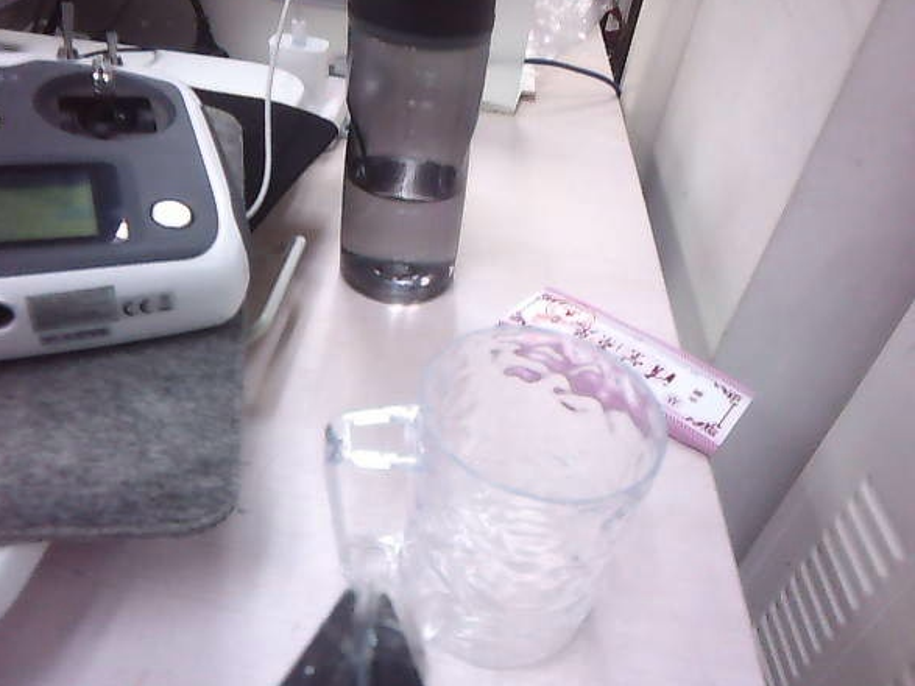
Query: If this photo were mirrored horizontally, on which side of the gripper would the pink patterned card near 689,384 appear, left or right?
Result: left
Query: After trading the spots of the smoky-grey bottle near 409,142 and the grey-and-white remote controller, which way would the smoky-grey bottle near 409,142 have moved in the picture, left or right?
Result: left
Query: Sorting items by how far they are from the camera, closest first, does the grey-and-white remote controller come after the pink patterned card near 689,384?
Result: no
Query: If someone said the grey-and-white remote controller is to the right of the smoky-grey bottle near 409,142 in this photo, would they be wrong?
Result: yes
Query: Would a gripper entering from the right border of the photo reach the pink patterned card near 689,384 sooner than one entering from the left border?
Result: yes
Query: If a gradient fades the image to black at its bottom edge, which of the grey-and-white remote controller or the pink patterned card near 689,384 would be dimmed more?
Result: the pink patterned card
